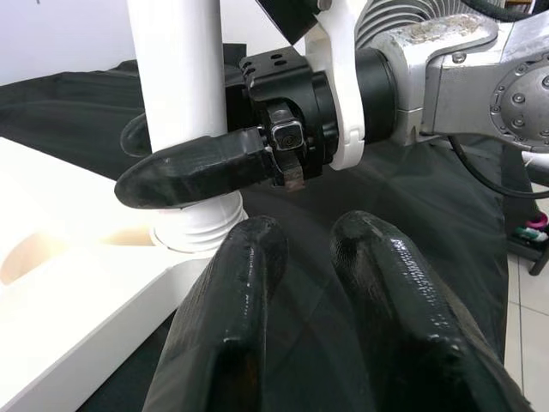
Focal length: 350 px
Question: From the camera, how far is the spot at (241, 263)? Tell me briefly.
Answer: Depth: 7.0 centimetres.

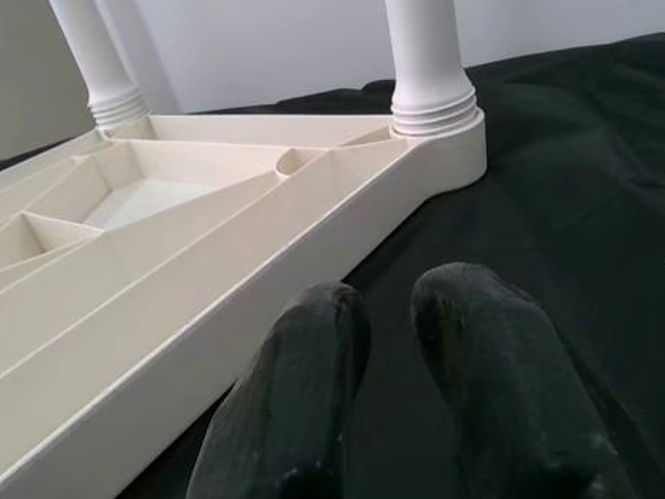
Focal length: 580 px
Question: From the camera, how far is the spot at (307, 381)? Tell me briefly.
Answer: Depth: 6.7 centimetres.

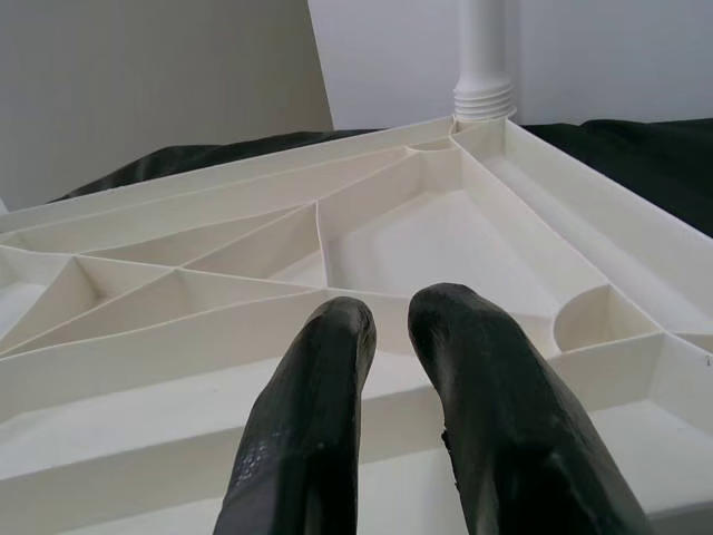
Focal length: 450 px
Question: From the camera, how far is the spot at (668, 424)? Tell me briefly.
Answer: Depth: 12.4 centimetres.

